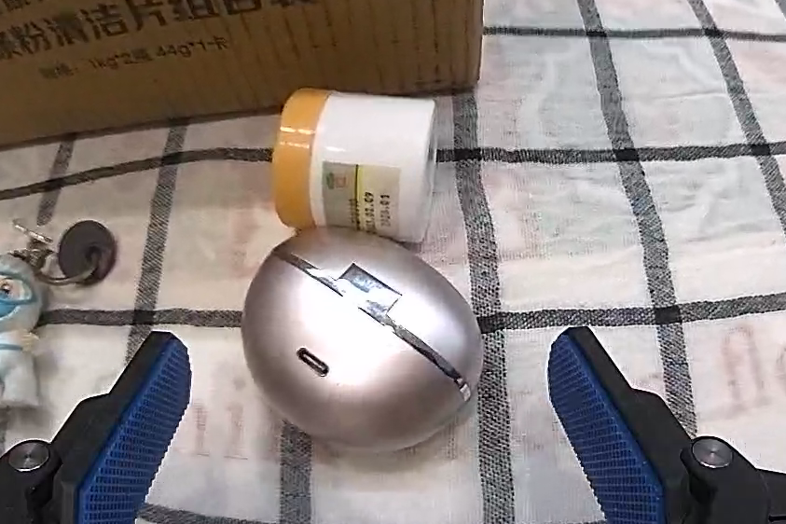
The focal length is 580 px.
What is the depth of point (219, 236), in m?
0.178
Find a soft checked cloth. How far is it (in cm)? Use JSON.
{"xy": [759, 138], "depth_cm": 16.9}
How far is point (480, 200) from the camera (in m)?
0.172
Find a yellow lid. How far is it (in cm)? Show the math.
Position in the image: (303, 109)
Endpoints: (289, 226), (305, 89)
Size in pixels = √((305 - 289)² + (226 - 89)²) = 138 px
Real size ≈ 3.7 cm
Depth = focal length · real size / size in pixels = 580 · 3.7 / 138 = 15.6 cm
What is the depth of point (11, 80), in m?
0.178
